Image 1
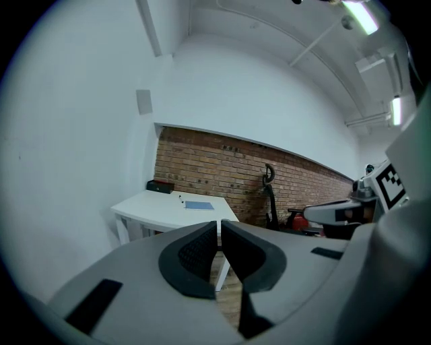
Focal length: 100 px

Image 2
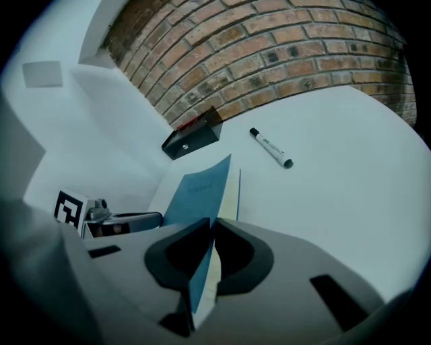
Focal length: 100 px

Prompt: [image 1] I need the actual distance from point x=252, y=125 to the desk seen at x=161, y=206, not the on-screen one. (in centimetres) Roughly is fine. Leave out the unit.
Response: 110

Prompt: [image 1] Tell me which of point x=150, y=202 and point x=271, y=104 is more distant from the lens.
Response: point x=271, y=104

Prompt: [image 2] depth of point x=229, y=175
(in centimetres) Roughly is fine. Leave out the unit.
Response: 21

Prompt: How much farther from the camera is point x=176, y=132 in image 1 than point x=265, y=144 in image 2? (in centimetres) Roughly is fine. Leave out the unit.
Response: 84

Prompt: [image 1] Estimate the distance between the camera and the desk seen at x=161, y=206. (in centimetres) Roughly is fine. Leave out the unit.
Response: 64

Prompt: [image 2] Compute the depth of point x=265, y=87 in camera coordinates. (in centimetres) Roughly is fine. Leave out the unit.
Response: 27

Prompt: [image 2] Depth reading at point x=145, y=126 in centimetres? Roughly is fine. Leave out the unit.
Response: 36

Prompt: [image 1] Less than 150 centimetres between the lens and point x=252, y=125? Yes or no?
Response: yes

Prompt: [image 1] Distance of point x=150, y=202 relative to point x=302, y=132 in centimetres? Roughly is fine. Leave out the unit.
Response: 187

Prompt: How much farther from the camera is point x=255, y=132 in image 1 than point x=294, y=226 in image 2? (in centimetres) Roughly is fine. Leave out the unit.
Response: 90

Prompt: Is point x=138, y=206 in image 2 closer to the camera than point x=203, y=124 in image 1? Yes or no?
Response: yes

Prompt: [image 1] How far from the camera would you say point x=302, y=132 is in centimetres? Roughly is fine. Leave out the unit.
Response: 110

